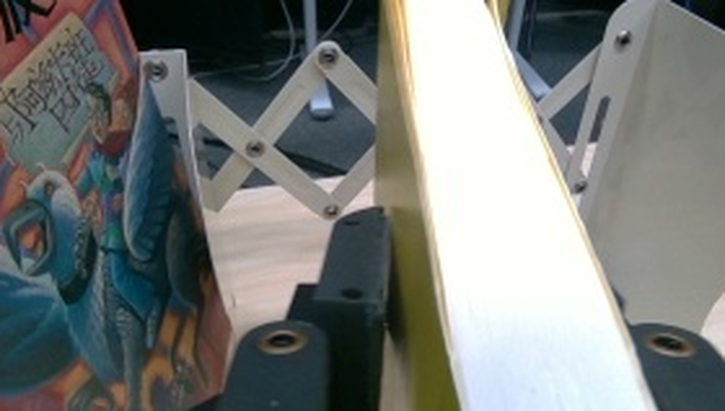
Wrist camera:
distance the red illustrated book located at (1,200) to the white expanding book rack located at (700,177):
272 mm.
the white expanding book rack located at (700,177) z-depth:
254 mm.
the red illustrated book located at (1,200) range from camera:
141 mm.
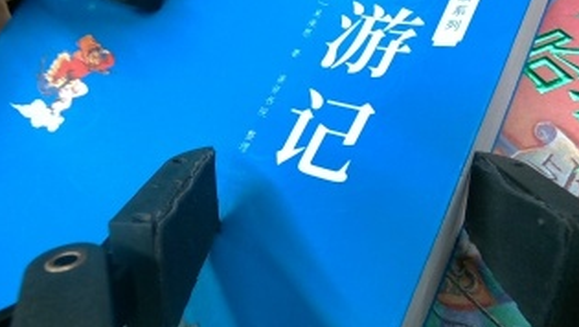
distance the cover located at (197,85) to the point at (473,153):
73 mm.
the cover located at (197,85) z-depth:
111 mm.
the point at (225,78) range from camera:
108 mm.
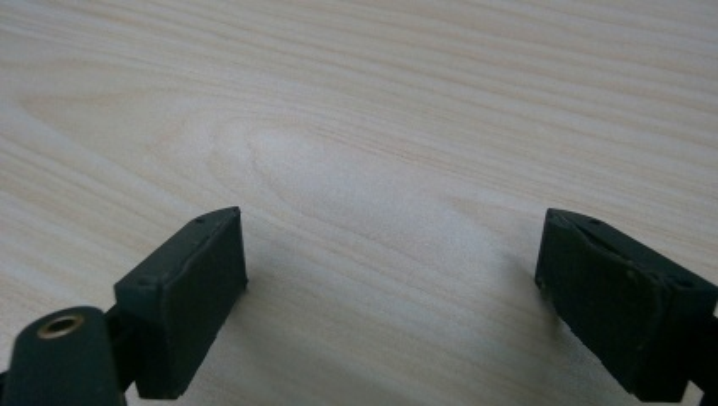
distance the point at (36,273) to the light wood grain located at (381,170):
105 mm.
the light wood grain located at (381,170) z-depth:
121 mm.
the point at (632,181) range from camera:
118 mm.
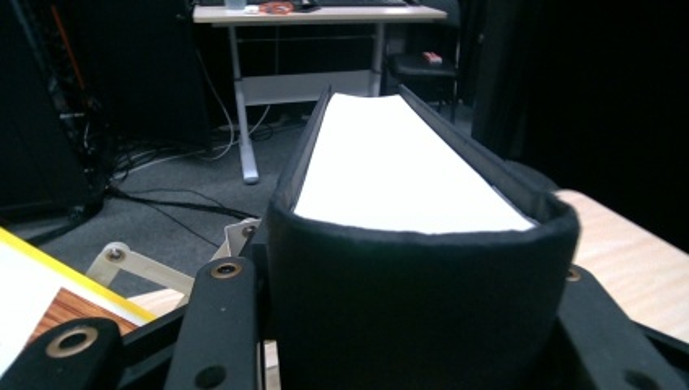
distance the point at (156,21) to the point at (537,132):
1628 mm.
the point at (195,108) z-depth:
1599 mm.
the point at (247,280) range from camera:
76 mm.
